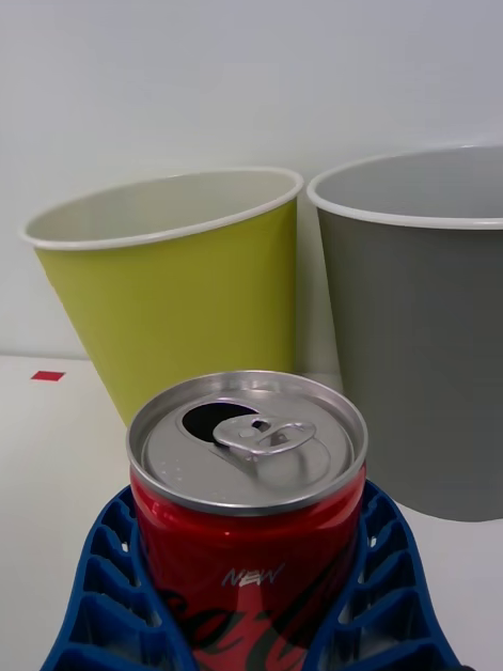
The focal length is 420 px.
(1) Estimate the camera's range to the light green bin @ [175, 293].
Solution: about 10.0 inches
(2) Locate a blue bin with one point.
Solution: The camera can't see the blue bin from here.
